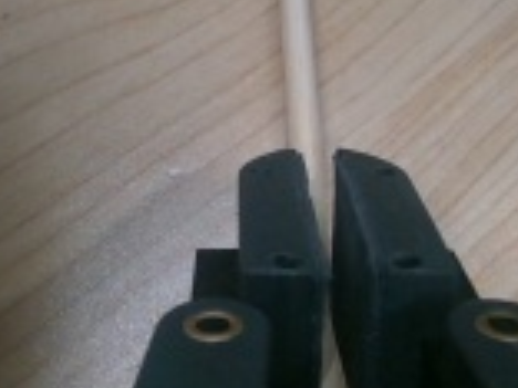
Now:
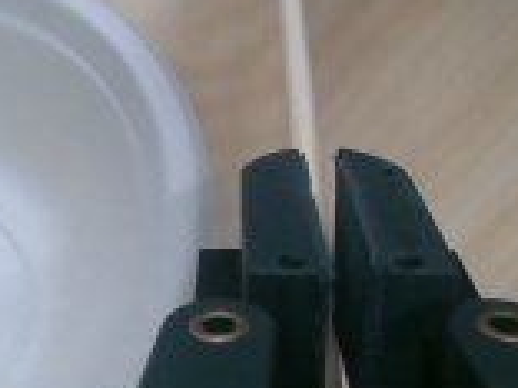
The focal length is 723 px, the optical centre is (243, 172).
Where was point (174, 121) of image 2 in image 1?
out of view
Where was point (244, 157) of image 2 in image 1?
[106, 8]
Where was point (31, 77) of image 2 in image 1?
out of view
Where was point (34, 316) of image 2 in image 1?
out of view
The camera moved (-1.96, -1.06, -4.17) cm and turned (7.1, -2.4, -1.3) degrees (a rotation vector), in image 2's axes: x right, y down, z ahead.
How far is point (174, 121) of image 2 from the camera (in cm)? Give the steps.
Match in image 1: out of view, so can't triangulate
Depth by eye ≈ 12.8 cm
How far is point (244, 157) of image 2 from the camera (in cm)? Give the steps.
Match in image 1: (106, 8)
Lens distortion: small
Corrected for the turn = (106, 8) rotated by (-7.1, 2.4, 1.3) degrees = (142, 98)
Parallax in x = 142 - 244 = -102 px
Pixels from centre = 142 - 243 = -101 px
Depth = (focal length × move right - pixels from centre × move ahead) / parallax = (723 × (-1.96) - (-101) × (-4.17)) / (-102) = (-1417.08 - 421.17) / (-102) = -1838.25 / (-102) = 18.0 cm
